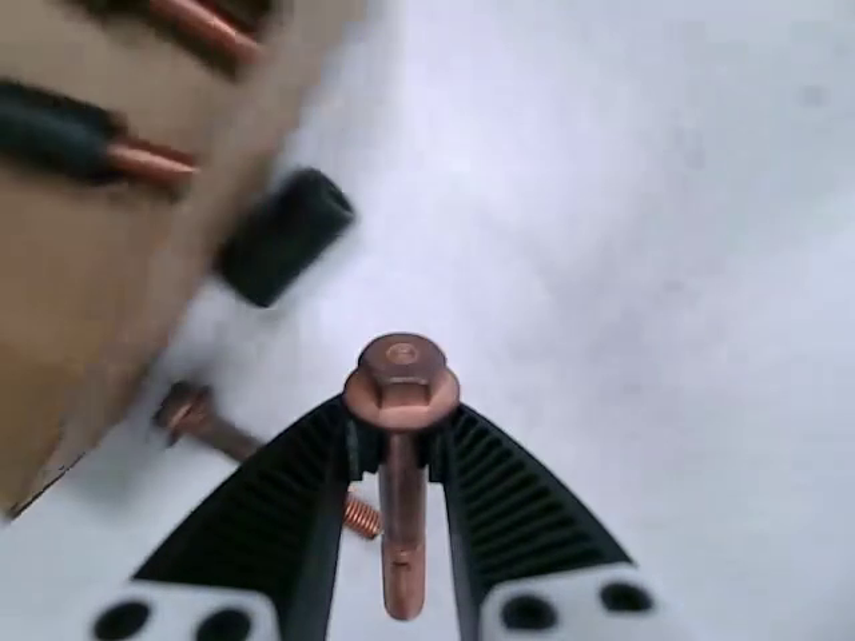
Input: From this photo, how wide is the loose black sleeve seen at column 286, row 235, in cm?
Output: Around 2.2 cm across.
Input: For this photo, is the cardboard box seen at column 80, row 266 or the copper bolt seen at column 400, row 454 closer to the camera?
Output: The copper bolt is in front.
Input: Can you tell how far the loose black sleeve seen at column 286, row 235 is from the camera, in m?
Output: Looks like 0.154 m.
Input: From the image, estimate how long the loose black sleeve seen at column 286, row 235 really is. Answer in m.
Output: It's about 0.040 m long.
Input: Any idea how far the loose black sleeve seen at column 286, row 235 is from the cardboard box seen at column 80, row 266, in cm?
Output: About 6.8 cm.
